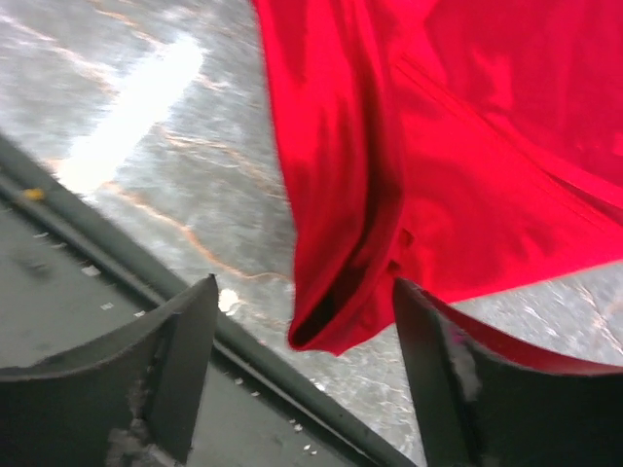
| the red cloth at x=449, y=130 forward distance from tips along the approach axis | 74 mm |
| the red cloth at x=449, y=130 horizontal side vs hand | right |
